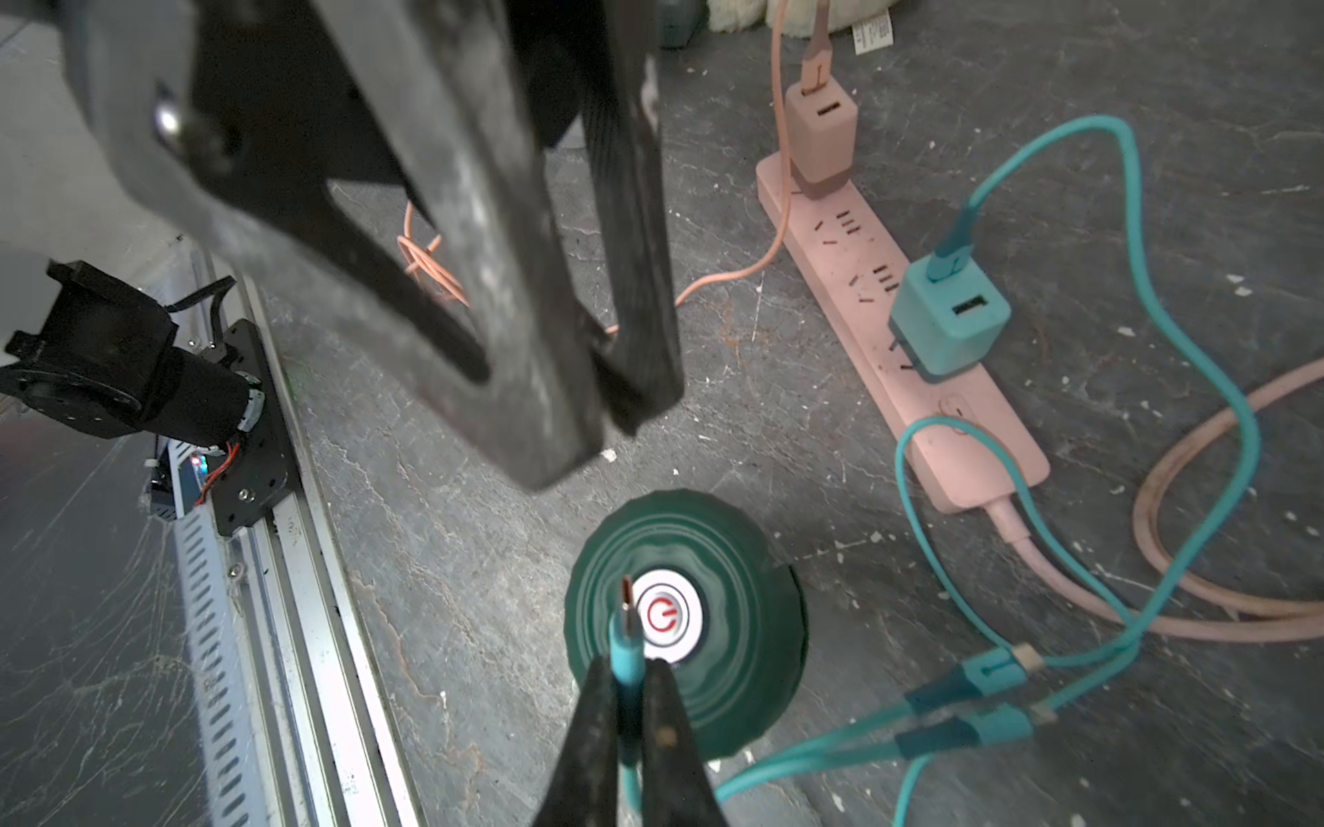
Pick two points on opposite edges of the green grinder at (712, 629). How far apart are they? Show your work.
Physical size ≈ 7.9 cm
Endpoints: (583, 549), (799, 683)
Size in the image = √((799 - 583)² + (683 - 549)²) = 254 px
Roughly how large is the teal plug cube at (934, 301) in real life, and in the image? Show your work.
Physical size ≈ 5.1 cm
Endpoints: (908, 267), (980, 360)
Size in the image = √((980 - 908)² + (360 - 267)²) = 118 px
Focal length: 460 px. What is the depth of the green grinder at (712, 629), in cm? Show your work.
Depth = focal length · physical size / size in the image = 460 · 7.9 / 254 = 14.3 cm
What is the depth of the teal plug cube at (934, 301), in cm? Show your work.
Depth = focal length · physical size / size in the image = 460 · 5.1 / 118 = 19.9 cm
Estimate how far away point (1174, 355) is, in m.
0.23
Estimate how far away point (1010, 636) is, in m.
0.21
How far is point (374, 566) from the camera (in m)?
0.32
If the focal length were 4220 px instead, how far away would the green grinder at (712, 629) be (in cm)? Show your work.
Depth = focal length · physical size / size in the image = 4220 · 7.9 / 254 = 131.3 cm
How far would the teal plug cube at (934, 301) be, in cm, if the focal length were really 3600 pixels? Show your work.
Depth = focal length · physical size / size in the image = 3600 · 5.1 / 118 = 155.6 cm
